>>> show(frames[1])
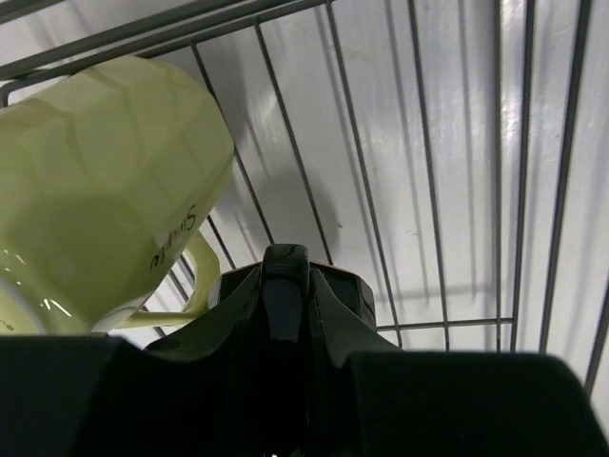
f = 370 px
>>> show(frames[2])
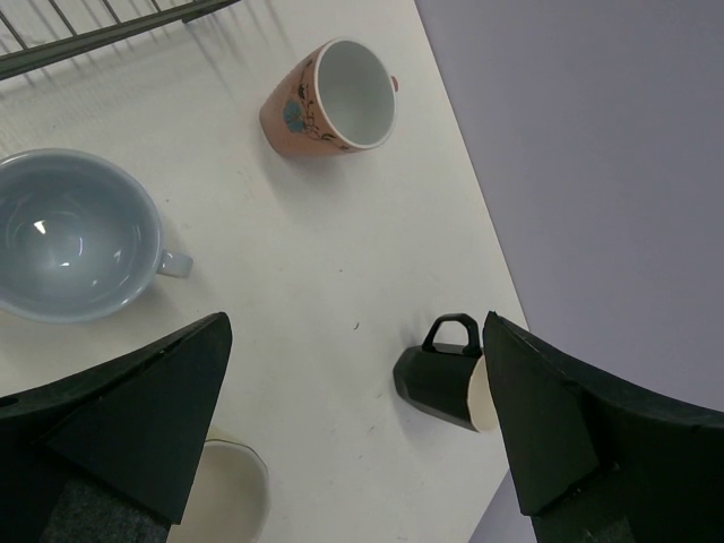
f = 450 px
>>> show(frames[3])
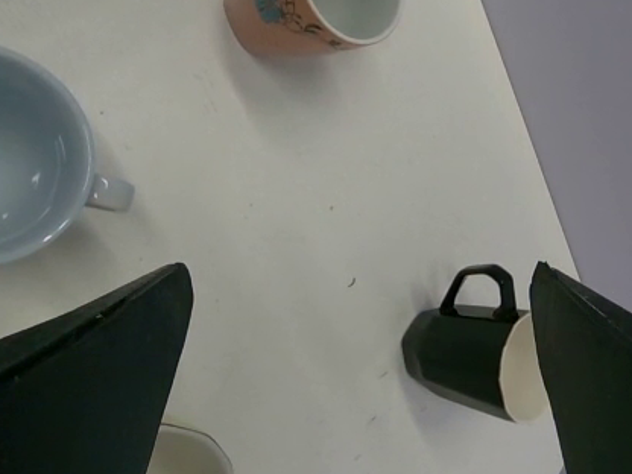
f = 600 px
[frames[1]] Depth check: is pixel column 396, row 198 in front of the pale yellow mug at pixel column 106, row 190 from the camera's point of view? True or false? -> false
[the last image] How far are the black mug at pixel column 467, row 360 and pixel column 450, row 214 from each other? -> 0.151m
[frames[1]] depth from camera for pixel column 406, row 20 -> 0.161m
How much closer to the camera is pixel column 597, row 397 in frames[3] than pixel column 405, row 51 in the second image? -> 0.412m
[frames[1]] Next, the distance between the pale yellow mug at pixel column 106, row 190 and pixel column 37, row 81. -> 0.149m
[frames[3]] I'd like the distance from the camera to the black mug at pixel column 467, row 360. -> 0.440m
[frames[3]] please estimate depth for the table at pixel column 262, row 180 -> 0.421m
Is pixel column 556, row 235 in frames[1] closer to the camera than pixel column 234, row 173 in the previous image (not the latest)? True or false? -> true
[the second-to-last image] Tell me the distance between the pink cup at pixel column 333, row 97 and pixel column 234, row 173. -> 0.105m
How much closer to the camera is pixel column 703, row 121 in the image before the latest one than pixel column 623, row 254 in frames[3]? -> 0.208m
